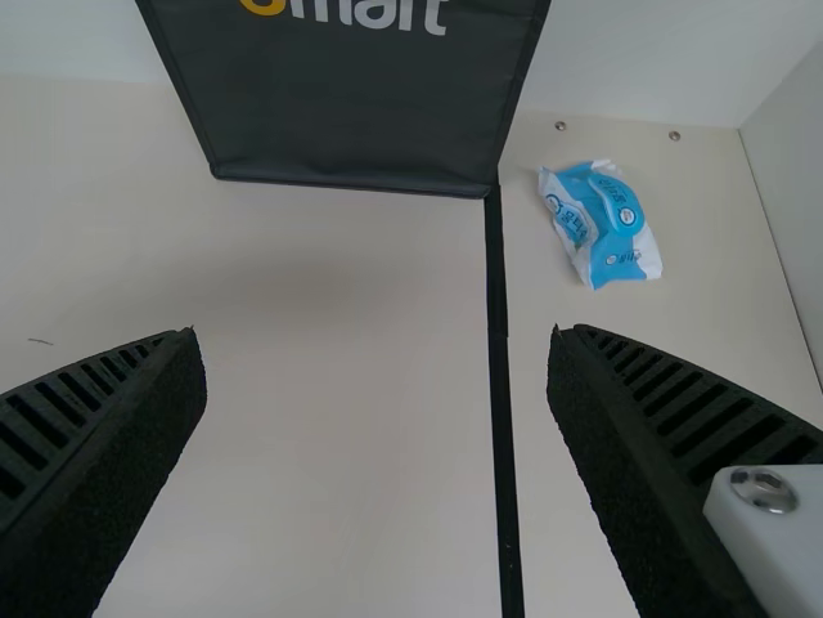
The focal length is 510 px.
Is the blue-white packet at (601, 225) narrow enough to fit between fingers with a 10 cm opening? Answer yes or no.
yes
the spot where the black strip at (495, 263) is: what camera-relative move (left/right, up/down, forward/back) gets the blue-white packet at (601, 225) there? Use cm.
left 9.1 cm, down 3.1 cm, forward 4.0 cm
